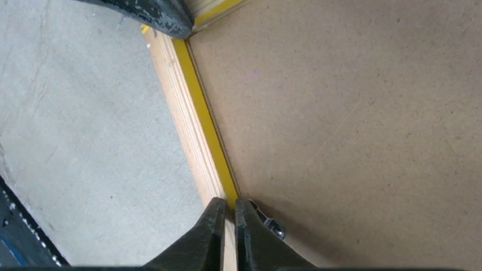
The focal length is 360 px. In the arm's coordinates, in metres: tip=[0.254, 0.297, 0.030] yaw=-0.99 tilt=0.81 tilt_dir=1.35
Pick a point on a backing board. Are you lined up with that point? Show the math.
Backing board: at (387, 129)
Spot straight below the gripper: (240, 197)
Error right in the image ≈ 0.056 m
Error up in the image ≈ 0.038 m
Image right, in the arm's axes = (cos(yaw), sin(yaw)) = (cos(-0.99), sin(-0.99)) = (0.549, -0.836)
Image up, in the arm's axes = (-sin(yaw), cos(yaw)) = (0.836, 0.549)
Move = error right × image right + error up × image up = 0.056 × (0.549, -0.836) + 0.038 × (0.836, 0.549) = (0.063, -0.026) m
New position = tip + move = (0.254, 0.297) + (0.063, -0.026) = (0.317, 0.271) m
Length of the move = √(0.063² + (-0.026)²) = 0.068 m
Lined up (within 0.02 m)? 0.068 ≥ 0.02, so no
